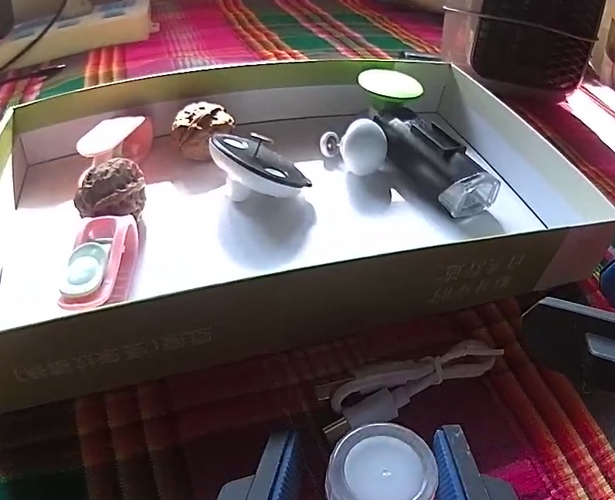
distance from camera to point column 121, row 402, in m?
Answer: Roughly 0.129 m.
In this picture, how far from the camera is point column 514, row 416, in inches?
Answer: Roughly 5.3 in.
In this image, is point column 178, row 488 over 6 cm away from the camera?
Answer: Yes.
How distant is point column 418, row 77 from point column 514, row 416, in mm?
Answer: Roughly 196 mm.
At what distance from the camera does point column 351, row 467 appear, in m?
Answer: Roughly 0.105 m.
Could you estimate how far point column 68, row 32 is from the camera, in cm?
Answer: Roughly 33.5 cm.
